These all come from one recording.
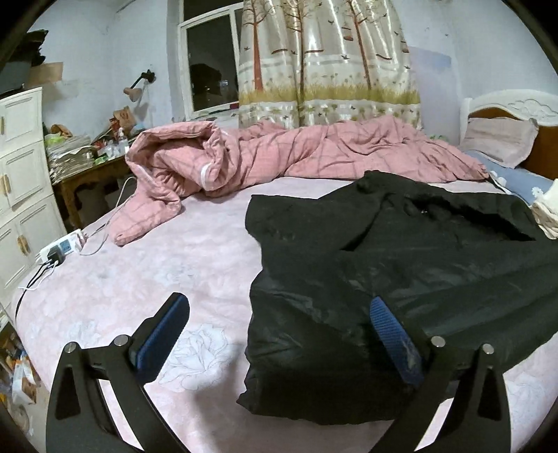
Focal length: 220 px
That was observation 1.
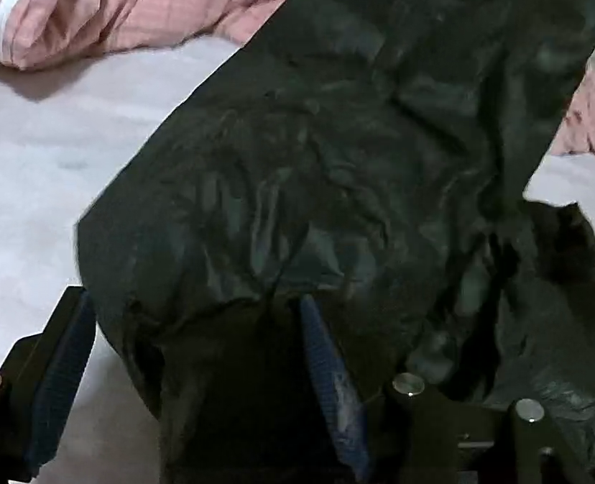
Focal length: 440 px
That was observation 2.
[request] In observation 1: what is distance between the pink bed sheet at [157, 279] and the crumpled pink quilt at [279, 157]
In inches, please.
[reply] 21.6
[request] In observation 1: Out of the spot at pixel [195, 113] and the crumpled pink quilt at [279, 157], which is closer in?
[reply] crumpled pink quilt at [279, 157]
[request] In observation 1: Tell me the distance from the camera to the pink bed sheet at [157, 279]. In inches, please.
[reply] 10.8
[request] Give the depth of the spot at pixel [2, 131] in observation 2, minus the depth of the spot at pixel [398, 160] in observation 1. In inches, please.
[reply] -11.6
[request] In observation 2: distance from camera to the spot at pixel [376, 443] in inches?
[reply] 2.8
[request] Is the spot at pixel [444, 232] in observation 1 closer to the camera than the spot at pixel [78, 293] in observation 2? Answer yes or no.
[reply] no
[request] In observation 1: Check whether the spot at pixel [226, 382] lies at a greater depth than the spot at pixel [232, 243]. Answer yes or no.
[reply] no
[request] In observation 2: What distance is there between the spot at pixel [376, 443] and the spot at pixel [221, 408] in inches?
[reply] 2.1
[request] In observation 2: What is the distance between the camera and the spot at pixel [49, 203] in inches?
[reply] 10.1
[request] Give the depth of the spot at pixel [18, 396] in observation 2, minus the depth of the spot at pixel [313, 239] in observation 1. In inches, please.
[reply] -7.4
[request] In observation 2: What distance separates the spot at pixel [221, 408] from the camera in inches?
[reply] 4.4
